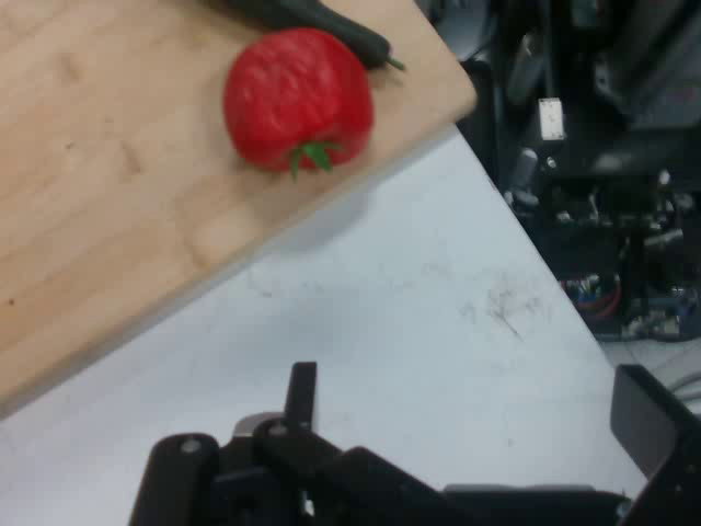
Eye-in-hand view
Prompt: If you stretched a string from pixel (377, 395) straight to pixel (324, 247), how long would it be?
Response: 8.8cm

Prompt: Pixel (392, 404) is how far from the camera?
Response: 35.9cm

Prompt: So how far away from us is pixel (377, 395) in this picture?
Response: 36.0cm

